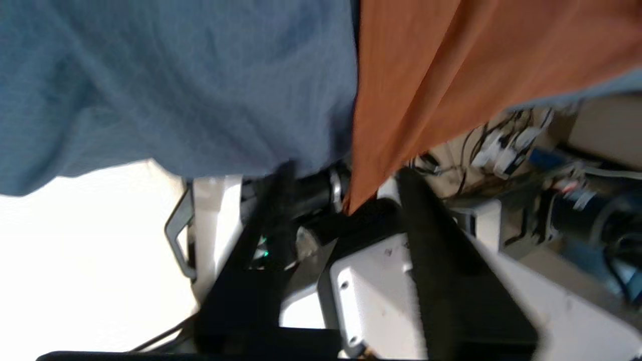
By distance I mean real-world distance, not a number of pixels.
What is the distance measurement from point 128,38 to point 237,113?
70 millimetres

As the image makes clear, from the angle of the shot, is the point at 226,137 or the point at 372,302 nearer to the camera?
the point at 226,137

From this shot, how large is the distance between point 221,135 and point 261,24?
0.218ft

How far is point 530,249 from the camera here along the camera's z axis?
1.818 feet

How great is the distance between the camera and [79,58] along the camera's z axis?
0.148m

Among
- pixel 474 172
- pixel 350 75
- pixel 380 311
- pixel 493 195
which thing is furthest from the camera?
pixel 474 172

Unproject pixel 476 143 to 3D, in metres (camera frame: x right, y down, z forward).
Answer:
(0.530, -0.144, 1.109)

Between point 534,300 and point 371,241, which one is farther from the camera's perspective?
point 371,241

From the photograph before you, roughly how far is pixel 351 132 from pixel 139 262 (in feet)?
1.846

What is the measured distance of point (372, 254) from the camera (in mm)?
400

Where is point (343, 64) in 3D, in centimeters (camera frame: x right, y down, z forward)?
(1.6, -8.4, 22.6)

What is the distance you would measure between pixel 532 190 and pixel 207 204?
55.7cm

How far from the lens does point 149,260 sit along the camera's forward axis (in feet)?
2.126

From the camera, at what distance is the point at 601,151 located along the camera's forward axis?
1119mm

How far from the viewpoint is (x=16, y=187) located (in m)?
0.165

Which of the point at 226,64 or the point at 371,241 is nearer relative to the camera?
the point at 226,64

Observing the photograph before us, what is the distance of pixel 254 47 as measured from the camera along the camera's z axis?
0.611ft

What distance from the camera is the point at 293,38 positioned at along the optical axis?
0.644 ft

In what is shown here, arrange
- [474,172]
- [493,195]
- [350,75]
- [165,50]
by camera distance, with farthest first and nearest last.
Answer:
[474,172], [493,195], [350,75], [165,50]

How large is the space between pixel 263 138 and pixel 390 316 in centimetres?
24.0

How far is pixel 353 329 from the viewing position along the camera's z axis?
0.416 m

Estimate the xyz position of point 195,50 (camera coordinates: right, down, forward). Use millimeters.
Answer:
(-64, -69, 167)

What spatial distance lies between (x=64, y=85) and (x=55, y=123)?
0.066 ft
